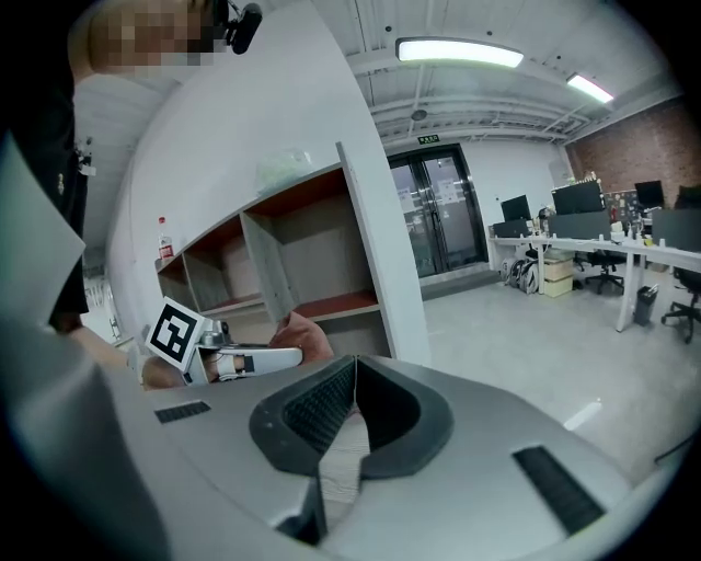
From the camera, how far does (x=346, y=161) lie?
271 millimetres

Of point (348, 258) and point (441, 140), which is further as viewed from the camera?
point (441, 140)

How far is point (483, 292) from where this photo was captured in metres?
2.22

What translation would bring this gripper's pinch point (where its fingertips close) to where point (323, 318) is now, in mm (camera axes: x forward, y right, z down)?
(232, -57, 33)

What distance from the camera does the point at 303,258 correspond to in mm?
459

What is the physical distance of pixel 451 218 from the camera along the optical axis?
104.91 inches

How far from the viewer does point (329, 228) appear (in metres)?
0.43

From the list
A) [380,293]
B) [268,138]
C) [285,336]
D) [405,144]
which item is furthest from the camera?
[405,144]

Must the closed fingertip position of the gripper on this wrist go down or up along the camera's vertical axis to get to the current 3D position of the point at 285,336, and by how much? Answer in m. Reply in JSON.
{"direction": "down", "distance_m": 0.027}

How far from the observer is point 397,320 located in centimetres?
44.9

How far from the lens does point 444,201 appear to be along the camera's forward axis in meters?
2.62

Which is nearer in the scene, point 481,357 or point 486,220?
point 481,357

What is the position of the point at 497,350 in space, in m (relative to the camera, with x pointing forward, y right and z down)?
(1.134, 1.280, 0.650)

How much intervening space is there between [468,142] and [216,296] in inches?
159.00

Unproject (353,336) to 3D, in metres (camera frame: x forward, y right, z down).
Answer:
(0.482, -0.003, 0.180)

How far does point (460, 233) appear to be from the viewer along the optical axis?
2.69m

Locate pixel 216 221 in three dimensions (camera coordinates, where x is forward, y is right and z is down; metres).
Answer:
(0.496, -0.513, -0.207)

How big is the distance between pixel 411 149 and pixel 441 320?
2767 mm

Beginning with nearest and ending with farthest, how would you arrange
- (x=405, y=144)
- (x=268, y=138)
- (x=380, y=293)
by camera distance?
(x=380, y=293) < (x=268, y=138) < (x=405, y=144)

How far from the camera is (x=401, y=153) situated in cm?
252.9

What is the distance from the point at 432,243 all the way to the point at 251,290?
9.783ft

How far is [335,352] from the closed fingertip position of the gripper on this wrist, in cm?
43.9

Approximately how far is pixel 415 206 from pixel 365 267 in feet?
9.30

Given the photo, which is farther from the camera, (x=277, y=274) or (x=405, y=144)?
(x=405, y=144)

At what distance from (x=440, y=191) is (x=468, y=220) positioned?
29.05 inches

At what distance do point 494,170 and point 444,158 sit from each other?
99.8cm

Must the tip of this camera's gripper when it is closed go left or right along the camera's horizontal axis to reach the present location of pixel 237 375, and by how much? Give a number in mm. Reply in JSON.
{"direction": "left", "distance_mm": 130}
